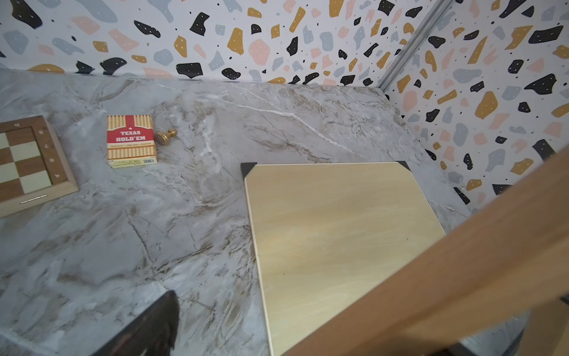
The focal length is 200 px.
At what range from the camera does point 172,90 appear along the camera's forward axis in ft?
1.428

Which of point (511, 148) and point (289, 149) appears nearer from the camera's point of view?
point (289, 149)

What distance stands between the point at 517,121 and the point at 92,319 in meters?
0.886

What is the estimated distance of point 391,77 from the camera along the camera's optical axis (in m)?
0.720

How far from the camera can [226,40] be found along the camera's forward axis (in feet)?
1.510

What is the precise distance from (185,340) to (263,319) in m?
0.101

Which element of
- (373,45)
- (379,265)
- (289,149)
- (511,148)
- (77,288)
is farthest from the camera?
(373,45)

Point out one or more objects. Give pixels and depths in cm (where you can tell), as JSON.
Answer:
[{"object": "small brass knob", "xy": [165, 135], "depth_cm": 35.8}, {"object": "red card box", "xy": [131, 140], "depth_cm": 33.3}, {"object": "blurred slat", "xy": [461, 278]}]

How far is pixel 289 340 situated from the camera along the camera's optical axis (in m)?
0.281

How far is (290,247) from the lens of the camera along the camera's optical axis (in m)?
0.342

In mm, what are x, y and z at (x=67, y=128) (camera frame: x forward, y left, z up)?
(331, 355, 89)

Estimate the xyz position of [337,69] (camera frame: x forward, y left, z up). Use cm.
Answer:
(63.8, -18.1, 34.5)

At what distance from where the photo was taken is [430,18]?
586mm

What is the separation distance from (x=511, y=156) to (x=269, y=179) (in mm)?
614

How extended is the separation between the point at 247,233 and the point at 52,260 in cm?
24.6

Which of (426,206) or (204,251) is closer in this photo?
(204,251)

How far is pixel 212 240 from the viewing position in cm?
31.5

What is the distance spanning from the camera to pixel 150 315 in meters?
0.077
